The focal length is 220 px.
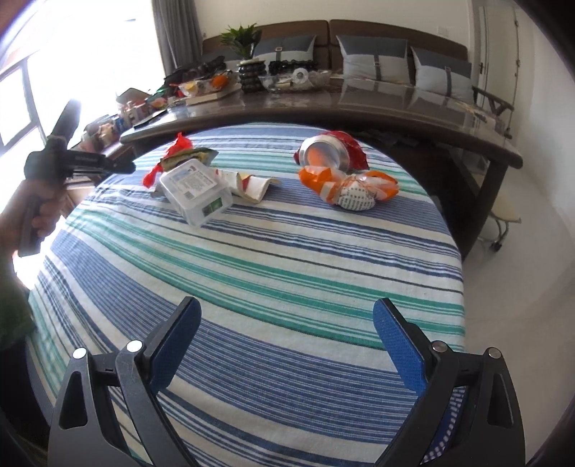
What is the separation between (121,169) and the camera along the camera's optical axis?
9.89 inches

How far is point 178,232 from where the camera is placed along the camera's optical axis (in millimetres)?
235

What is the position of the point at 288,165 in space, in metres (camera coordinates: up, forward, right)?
(0.107, 0.316, 0.006)

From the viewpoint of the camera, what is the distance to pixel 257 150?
0.366 metres

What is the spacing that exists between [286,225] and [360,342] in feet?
0.439

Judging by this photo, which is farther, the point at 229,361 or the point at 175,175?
the point at 175,175

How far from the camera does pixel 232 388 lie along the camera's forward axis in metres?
0.123

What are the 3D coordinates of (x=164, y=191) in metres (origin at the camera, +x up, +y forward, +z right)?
(0.059, 0.253, -0.155)

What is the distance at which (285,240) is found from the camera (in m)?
0.213

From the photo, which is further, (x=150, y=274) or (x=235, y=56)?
(x=235, y=56)

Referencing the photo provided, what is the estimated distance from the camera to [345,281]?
0.577 ft

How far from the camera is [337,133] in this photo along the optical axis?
26.7cm

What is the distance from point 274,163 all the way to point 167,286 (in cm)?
23.1

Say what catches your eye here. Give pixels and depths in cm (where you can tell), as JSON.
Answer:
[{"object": "clear box", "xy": [196, 196]}, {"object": "flattened paper cup", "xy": [248, 183]}, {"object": "crushed red can", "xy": [329, 155], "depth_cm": 25.0}, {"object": "orange wrapper", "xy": [354, 189], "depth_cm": 21.6}]

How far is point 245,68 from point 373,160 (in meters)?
0.640

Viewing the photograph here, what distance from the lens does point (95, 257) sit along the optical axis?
0.220 metres

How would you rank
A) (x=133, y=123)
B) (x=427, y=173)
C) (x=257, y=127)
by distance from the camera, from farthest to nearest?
(x=133, y=123) > (x=427, y=173) > (x=257, y=127)

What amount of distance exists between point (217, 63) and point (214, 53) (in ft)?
1.079
